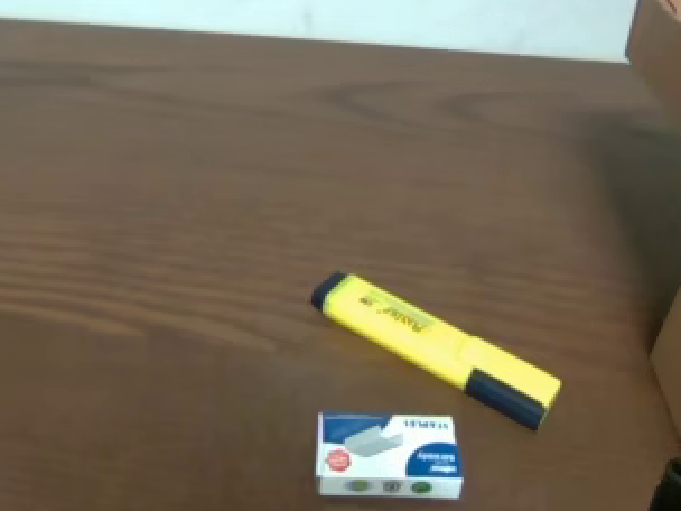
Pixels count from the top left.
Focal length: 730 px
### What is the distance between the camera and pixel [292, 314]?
~34.8 centimeters

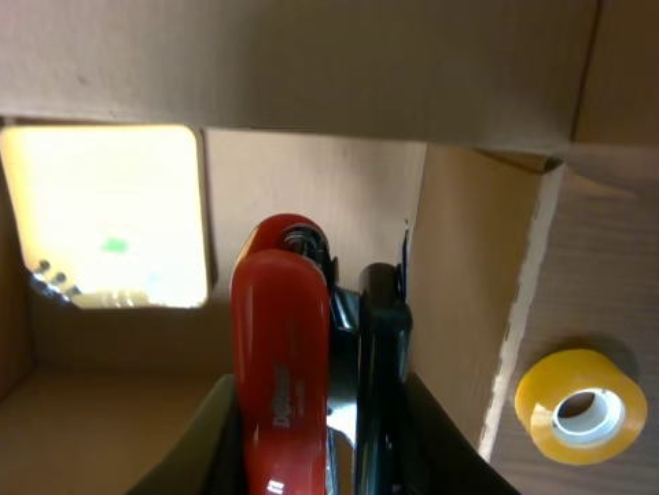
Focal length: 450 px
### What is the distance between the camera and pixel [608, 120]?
~9.4 centimeters

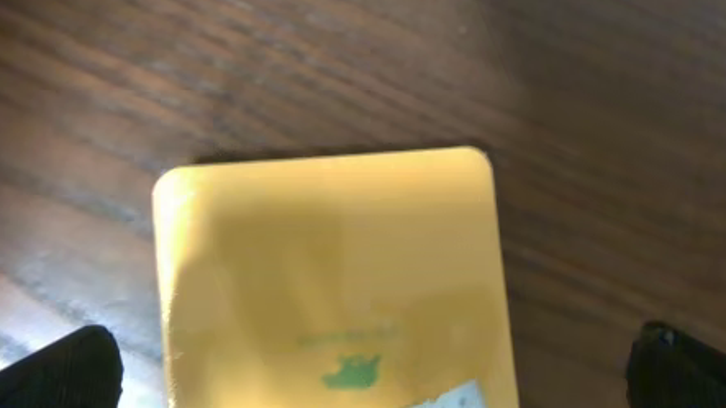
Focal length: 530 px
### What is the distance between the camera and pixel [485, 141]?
~14.4 centimeters

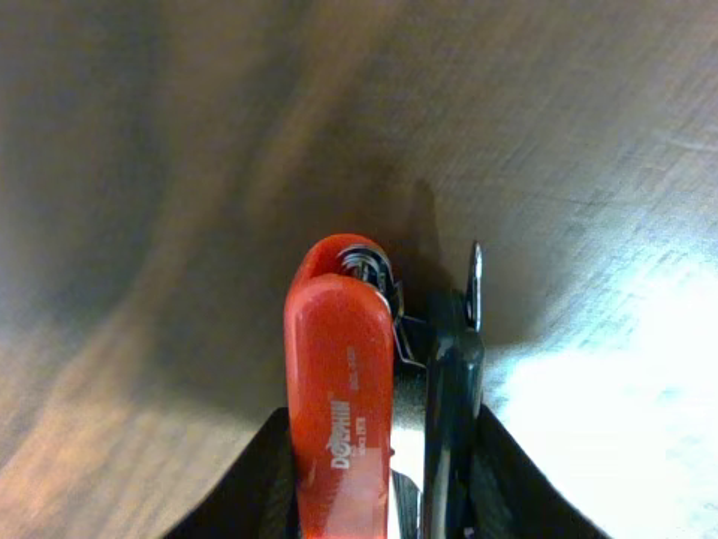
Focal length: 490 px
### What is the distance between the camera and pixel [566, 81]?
~7.1 centimeters

